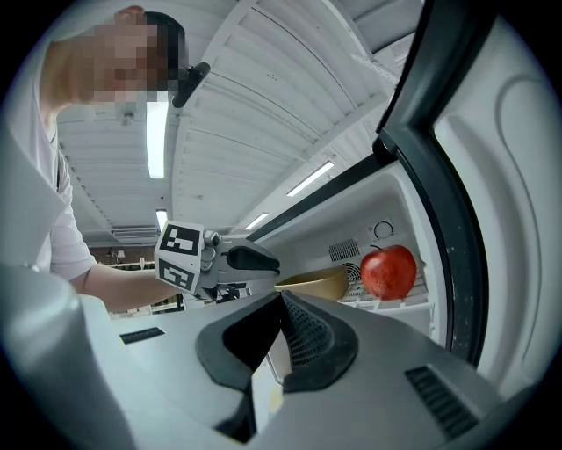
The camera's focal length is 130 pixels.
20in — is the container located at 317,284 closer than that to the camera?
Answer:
Yep.
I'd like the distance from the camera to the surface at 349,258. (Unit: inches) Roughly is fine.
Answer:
Roughly 13in.
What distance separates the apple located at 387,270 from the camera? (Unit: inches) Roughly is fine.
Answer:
Roughly 5in.
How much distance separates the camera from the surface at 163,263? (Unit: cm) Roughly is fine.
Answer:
Roughly 14cm.
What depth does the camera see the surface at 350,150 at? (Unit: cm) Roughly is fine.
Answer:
Roughly 246cm.
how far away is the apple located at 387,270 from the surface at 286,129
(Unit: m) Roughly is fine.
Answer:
Roughly 2.16m.
